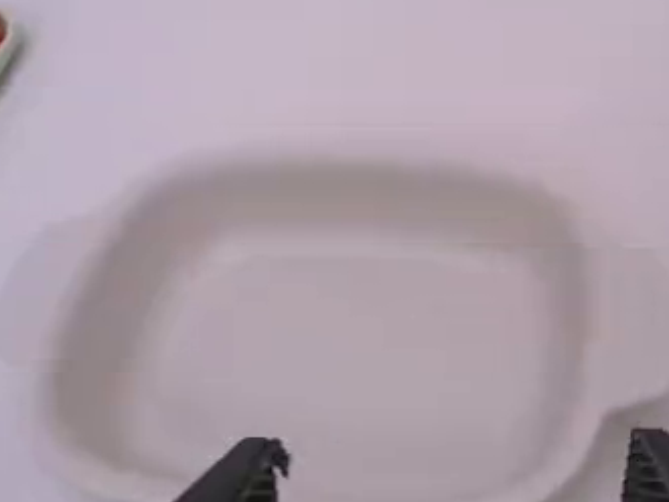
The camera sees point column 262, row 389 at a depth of 30.9 cm.
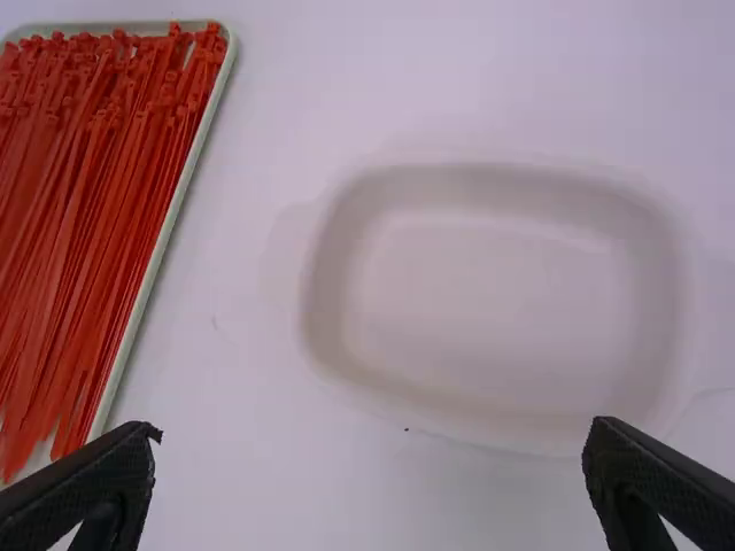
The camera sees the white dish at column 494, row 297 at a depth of 25.6 cm.
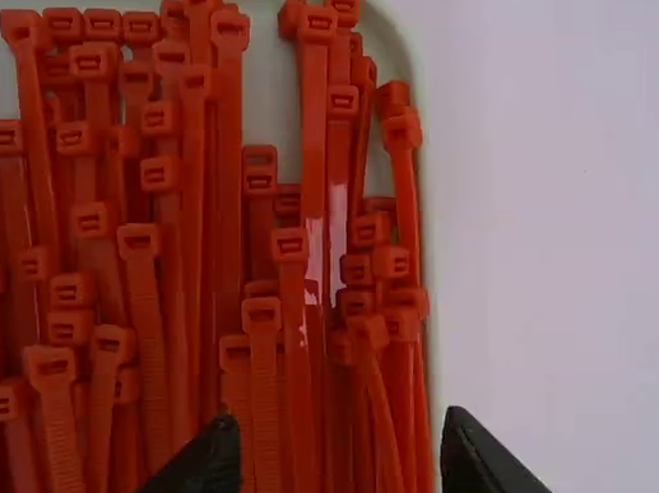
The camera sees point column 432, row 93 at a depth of 15.0 cm.
